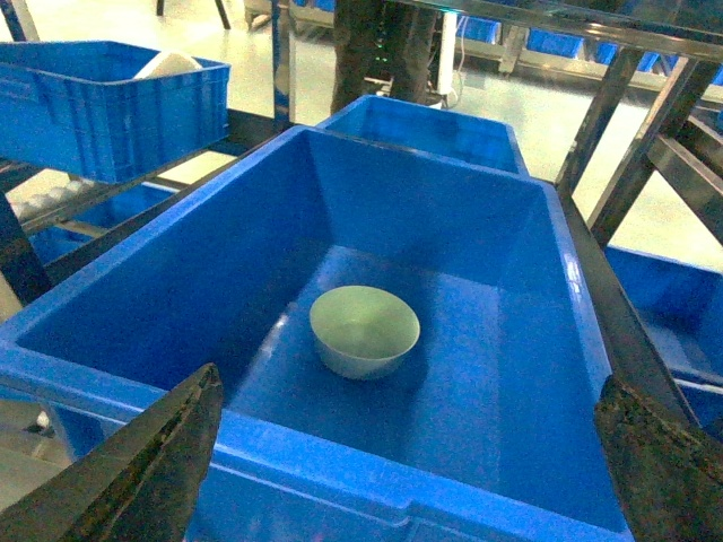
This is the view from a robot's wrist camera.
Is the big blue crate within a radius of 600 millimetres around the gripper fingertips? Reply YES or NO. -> YES
